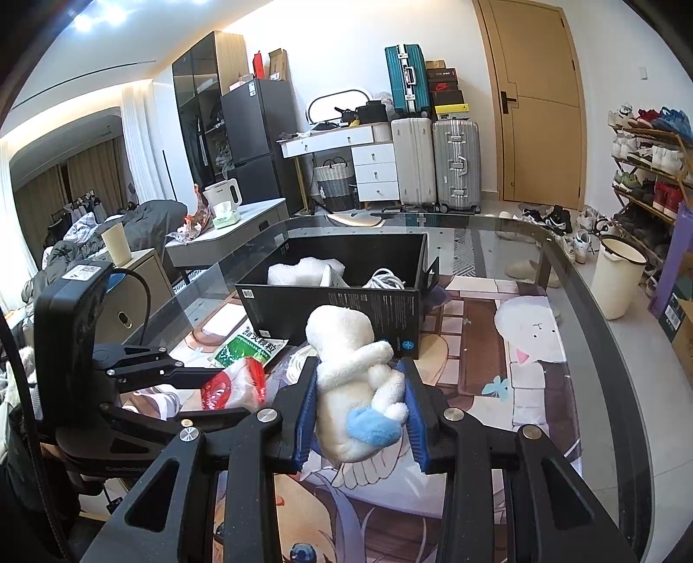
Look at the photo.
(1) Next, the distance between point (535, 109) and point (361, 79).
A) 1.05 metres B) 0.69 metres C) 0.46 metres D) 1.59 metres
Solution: D
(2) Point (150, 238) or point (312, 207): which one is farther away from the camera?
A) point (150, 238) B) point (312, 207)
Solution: B
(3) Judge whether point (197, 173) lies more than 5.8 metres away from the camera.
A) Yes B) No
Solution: B
